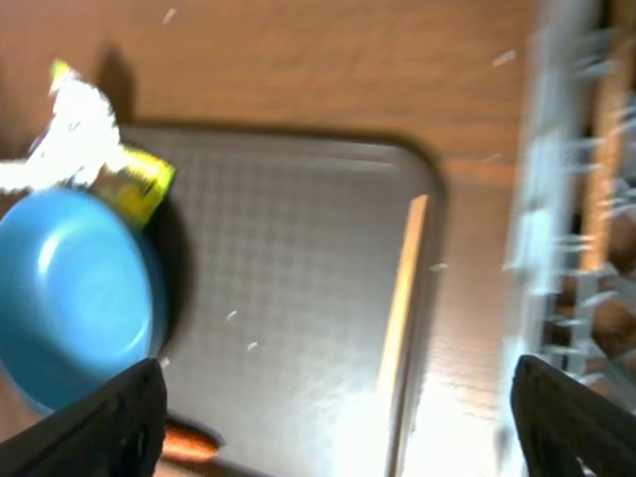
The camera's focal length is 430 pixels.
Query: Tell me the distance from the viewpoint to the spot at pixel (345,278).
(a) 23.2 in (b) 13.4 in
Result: b
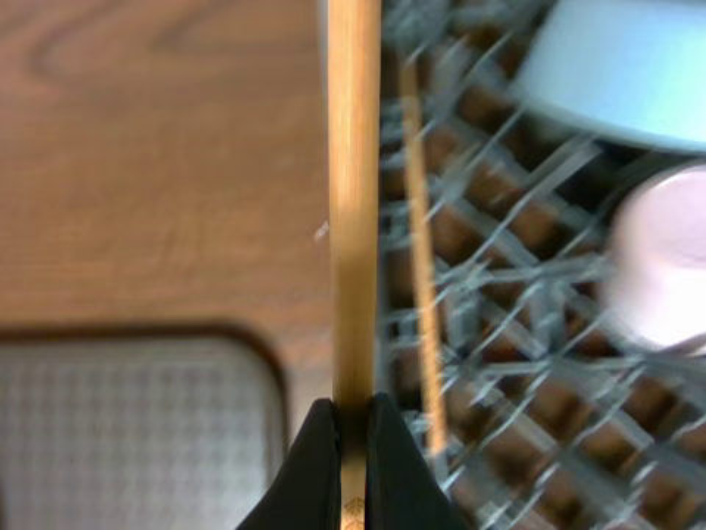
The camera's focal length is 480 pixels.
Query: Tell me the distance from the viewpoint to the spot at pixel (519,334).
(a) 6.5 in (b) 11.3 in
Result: b
